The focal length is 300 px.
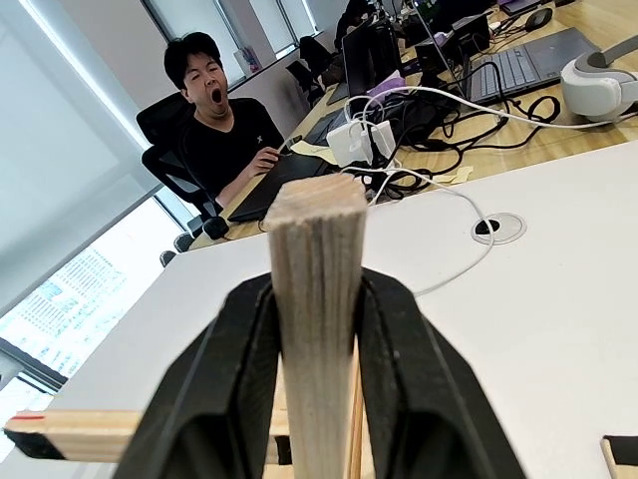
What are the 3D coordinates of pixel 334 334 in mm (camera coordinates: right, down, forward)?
(5, 21, 85)

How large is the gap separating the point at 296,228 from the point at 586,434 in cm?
25.8

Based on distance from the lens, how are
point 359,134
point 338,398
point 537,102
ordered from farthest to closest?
point 359,134 → point 537,102 → point 338,398

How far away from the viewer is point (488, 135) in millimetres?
561

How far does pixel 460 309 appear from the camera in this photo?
1.029 feet

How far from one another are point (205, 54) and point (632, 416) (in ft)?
4.262

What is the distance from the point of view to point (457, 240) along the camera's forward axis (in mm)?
387

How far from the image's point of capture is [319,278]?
7.8cm

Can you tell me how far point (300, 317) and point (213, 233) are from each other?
77.4 cm

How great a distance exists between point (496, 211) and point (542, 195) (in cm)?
5.3

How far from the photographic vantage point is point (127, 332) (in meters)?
0.623

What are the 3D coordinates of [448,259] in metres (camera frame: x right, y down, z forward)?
(0.159, 0.001, 0.369)

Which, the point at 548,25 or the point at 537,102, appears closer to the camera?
the point at 537,102

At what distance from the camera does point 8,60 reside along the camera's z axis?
1.323 m

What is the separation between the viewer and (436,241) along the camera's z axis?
1.323 ft

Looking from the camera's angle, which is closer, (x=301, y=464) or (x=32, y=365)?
(x=301, y=464)

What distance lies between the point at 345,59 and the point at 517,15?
0.762 meters

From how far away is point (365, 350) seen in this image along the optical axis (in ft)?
0.263

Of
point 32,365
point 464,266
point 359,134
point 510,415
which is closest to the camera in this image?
point 510,415

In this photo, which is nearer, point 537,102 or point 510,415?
point 510,415

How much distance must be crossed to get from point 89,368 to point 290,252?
2.315 ft

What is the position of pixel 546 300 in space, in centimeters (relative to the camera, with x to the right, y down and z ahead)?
(21.0, 3.9, 27.9)

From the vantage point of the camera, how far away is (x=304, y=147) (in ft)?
3.139
